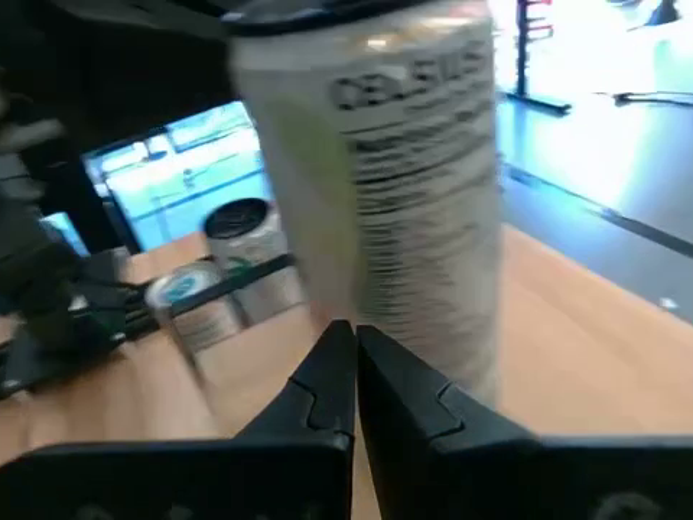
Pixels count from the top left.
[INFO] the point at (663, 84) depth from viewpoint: 2809mm
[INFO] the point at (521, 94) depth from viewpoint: 3096mm
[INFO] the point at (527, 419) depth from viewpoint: 183mm
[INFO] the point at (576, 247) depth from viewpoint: 1837mm
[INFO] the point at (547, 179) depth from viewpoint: 2262mm
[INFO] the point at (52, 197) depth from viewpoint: 774mm
